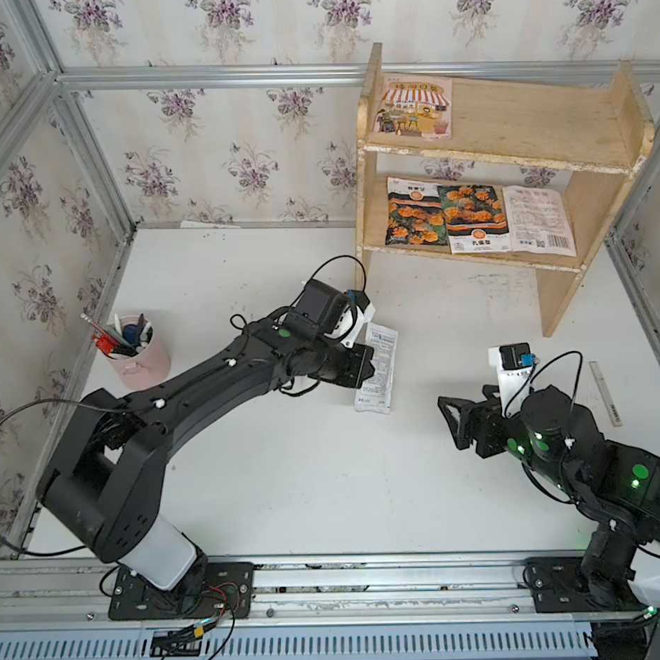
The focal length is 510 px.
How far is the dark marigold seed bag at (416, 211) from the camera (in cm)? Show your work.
Edges: (385, 211), (446, 211)
Physical size: about 11.4 cm
Apparent size = 446 - 385 = 61 px
Depth = focal length * physical size / apparent size = 510 * 11.4 / 61 = 95.3 cm
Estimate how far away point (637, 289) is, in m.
1.174
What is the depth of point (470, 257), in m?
0.889
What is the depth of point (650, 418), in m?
0.915
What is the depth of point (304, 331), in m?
0.678
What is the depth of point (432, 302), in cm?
109.1
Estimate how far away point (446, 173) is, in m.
1.183
